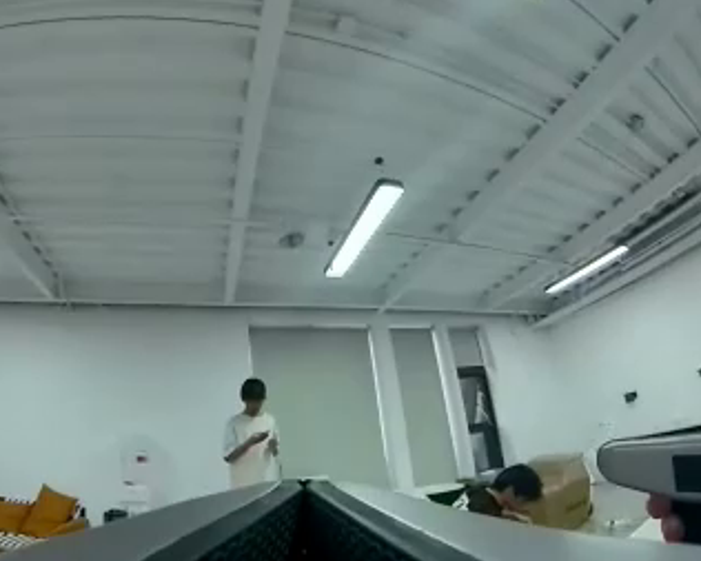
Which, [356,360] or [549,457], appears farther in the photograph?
[356,360]

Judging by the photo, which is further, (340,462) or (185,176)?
(340,462)

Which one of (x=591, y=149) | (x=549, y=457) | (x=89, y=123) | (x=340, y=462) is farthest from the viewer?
(x=340, y=462)

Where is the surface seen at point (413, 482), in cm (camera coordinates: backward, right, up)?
(-344.2, 77.4, -229.9)

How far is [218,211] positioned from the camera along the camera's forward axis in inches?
95.27

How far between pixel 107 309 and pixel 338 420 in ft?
9.224

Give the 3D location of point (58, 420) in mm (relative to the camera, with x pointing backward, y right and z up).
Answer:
(-2286, -2721, -1270)

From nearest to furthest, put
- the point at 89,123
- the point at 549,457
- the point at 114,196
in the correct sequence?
1. the point at 89,123
2. the point at 114,196
3. the point at 549,457

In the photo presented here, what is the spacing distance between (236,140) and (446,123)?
130.0cm

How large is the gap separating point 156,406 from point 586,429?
19.317 feet

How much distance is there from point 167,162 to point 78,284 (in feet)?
6.619

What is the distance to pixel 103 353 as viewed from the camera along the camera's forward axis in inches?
108.35

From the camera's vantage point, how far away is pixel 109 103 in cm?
143.5

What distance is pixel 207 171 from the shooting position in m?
2.055

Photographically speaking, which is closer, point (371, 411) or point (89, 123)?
point (89, 123)

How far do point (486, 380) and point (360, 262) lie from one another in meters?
2.769

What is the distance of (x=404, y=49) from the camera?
1.566 metres

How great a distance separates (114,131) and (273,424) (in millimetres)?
2256

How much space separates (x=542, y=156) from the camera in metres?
2.160

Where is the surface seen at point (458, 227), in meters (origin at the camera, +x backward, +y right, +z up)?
(-2.965, 0.960, 0.481)

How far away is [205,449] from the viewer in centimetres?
275.5

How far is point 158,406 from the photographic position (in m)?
2.756

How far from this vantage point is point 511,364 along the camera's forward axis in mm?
4770
